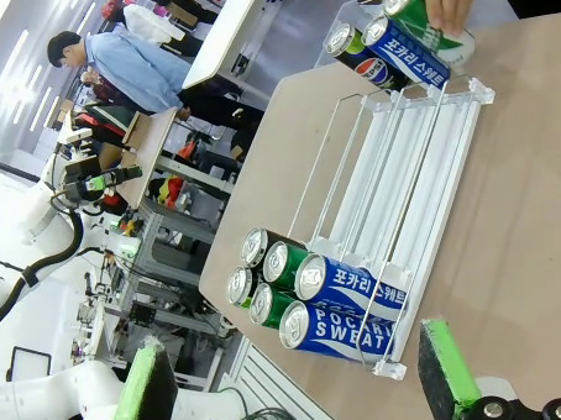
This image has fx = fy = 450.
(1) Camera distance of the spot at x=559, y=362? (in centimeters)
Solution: The depth is 34 cm.
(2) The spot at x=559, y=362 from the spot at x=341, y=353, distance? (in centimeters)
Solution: About 23 cm.
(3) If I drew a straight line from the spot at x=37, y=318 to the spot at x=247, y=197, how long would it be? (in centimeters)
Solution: ~197 cm
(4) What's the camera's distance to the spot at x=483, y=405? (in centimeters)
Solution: The spot at x=483, y=405 sits about 9 cm away.
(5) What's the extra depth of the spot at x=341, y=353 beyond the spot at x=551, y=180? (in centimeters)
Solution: 7 cm, approximately.
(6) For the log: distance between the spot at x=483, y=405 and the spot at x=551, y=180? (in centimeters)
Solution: Best guess: 40 cm.
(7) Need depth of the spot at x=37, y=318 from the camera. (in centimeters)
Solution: That's 232 cm.
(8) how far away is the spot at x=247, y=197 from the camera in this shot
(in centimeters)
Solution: Around 105 cm.
